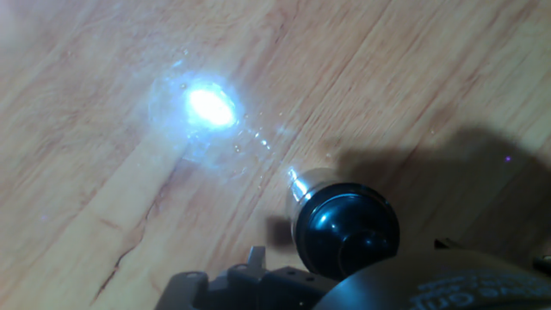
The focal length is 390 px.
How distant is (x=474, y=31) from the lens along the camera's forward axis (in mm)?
344

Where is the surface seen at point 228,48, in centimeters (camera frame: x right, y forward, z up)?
(-4.5, 33.6, 9.3)

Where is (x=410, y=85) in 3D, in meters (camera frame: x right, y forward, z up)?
(0.114, 0.345, 0.063)

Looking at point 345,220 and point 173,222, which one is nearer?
point 345,220

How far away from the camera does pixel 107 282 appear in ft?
1.128

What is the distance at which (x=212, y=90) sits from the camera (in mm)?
338

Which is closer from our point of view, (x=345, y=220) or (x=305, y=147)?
(x=345, y=220)

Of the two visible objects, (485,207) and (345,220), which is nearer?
(345,220)

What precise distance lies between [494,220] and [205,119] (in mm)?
276

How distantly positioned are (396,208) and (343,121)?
0.092m

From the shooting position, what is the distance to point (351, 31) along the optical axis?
13.38 inches

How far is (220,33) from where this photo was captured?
335 millimetres

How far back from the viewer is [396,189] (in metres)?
0.350

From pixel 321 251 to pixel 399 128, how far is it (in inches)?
6.61

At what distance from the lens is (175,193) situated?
34.2 cm

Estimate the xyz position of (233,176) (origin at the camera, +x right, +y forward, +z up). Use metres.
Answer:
(-0.042, 0.343, -0.018)

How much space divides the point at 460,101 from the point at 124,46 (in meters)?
0.296

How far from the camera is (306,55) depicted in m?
0.339

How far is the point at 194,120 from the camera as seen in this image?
339mm

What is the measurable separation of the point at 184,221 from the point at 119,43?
0.534 ft

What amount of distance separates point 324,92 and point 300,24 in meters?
0.062
